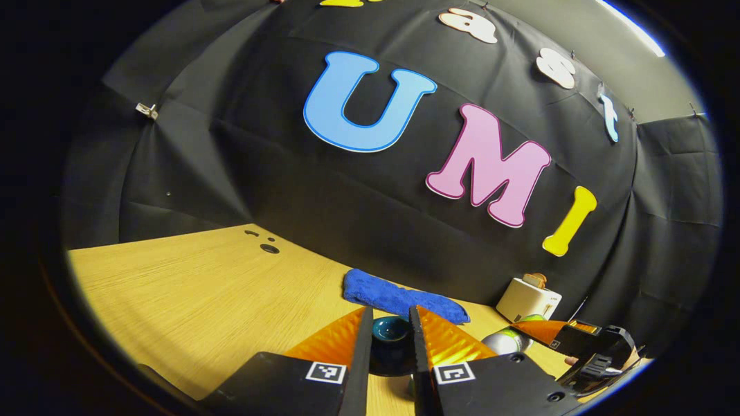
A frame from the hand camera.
| real distance point (576, 243) to point (297, 257) (inches) | 39 |
| d(point (323, 140), point (455, 100)) (inches) | 16 |
| point (576, 243) range from camera (inches) | 23 |
